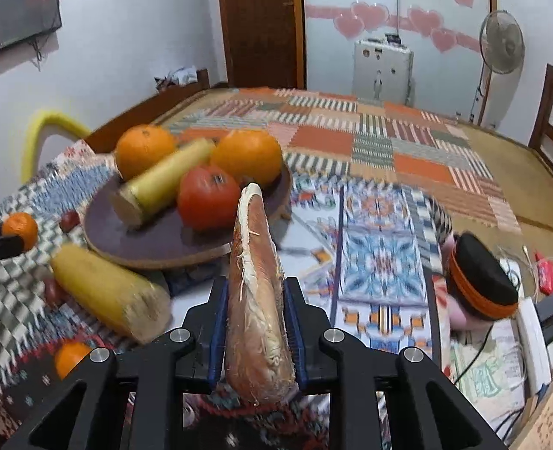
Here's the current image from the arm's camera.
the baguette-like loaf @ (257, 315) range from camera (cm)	8.1
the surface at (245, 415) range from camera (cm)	11.0
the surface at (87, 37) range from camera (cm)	92.2
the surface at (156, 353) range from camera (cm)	6.5
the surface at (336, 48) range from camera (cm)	162.1
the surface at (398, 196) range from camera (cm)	24.4
